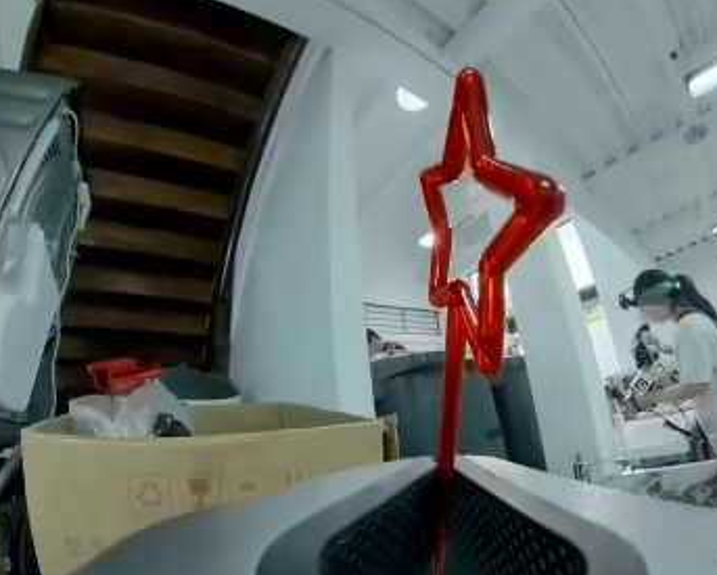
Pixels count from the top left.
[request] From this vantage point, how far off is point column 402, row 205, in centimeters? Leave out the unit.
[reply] 656.4
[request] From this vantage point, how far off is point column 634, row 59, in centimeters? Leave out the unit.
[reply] 127.8
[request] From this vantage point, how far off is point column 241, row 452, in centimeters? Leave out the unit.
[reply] 39.0
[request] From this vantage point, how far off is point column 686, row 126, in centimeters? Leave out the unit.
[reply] 138.4
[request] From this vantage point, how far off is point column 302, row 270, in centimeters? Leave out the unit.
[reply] 107.6
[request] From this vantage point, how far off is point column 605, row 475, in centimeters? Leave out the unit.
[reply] 74.8
